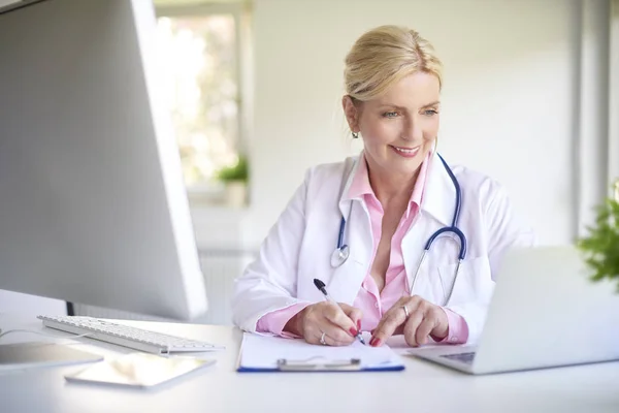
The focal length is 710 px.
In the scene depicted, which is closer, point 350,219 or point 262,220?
point 350,219

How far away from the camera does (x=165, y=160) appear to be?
872 mm

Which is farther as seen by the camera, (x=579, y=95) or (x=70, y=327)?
(x=579, y=95)

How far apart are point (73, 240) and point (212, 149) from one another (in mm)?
3568

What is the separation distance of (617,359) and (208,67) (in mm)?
3777

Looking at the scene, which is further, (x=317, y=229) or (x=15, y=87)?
(x=317, y=229)

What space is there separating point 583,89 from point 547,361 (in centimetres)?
292

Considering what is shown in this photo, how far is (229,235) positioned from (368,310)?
2.61 metres

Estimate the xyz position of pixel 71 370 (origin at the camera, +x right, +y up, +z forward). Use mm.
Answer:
(-366, -252, 1093)

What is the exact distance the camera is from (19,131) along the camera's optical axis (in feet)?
3.64

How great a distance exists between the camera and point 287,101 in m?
4.07

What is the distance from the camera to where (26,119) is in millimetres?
1088

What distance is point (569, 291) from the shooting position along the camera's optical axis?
3.23 ft

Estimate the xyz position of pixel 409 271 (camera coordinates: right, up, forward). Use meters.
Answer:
(0.23, -0.15, 1.61)

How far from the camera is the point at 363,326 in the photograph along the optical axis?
162 centimetres

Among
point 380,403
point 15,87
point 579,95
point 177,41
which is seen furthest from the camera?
point 177,41

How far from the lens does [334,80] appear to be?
4016 mm

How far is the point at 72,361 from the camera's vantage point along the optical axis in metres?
1.12

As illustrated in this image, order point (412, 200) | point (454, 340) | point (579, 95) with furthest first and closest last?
point (579, 95) > point (412, 200) > point (454, 340)

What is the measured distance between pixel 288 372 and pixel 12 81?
0.61 metres

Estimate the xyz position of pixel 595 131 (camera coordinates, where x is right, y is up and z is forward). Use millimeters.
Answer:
(1482, 387, 3674)

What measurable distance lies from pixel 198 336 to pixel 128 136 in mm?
619

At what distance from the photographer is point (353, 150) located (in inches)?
159
